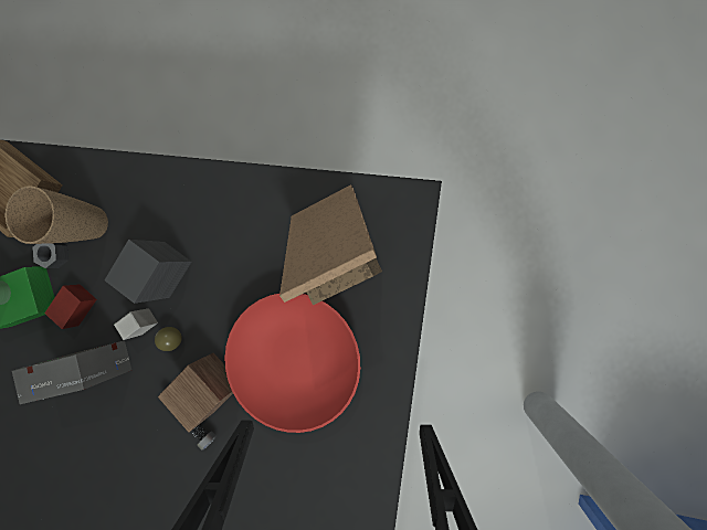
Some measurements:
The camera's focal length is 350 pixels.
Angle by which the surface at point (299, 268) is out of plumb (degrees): 31
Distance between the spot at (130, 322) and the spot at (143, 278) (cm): 8
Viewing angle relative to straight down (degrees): 9
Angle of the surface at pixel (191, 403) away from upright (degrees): 90
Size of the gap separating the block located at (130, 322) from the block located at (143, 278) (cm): 3
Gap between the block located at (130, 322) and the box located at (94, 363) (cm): 3
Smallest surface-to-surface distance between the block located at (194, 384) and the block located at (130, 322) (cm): 9
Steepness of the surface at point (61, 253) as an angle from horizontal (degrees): 89
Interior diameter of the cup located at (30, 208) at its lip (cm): 7
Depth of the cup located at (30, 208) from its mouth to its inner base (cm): 8
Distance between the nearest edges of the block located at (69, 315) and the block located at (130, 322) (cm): 7
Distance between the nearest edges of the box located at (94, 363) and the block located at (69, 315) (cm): 4
